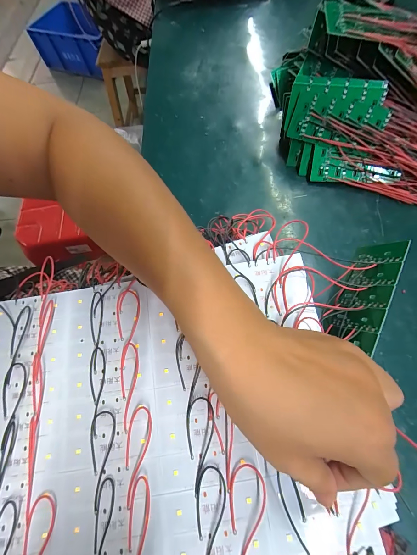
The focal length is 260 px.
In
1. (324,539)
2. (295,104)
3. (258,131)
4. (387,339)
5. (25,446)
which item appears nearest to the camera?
(324,539)

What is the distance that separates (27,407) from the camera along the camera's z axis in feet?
0.665

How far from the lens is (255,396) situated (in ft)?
0.426

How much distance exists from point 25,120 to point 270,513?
1.009 ft

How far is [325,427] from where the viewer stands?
12.4 cm

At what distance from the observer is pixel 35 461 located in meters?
0.191

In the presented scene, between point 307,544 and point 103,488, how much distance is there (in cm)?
14.2

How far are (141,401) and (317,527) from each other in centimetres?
14.6

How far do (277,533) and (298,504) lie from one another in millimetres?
22

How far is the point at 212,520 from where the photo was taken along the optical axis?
17.4cm

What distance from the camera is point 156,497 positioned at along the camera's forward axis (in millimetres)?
180

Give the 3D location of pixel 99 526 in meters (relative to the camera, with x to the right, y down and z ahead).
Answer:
(-0.074, 0.170, 0.176)

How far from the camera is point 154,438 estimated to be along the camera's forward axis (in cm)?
19.1

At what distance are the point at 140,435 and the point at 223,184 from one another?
0.287m

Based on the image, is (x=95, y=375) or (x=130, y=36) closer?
(x=95, y=375)

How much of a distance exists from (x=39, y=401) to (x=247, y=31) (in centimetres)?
65.7

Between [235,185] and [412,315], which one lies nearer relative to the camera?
[412,315]

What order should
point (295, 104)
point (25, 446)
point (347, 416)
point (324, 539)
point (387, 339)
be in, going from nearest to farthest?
1. point (347, 416)
2. point (324, 539)
3. point (25, 446)
4. point (387, 339)
5. point (295, 104)

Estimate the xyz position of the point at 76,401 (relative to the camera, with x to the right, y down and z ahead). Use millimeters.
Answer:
(-103, 97, 202)

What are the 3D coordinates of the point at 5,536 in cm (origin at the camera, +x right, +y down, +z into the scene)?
(-13.9, 17.7, 17.6)

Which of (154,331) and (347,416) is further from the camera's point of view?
(154,331)

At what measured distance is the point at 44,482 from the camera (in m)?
0.186

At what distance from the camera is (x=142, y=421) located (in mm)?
197
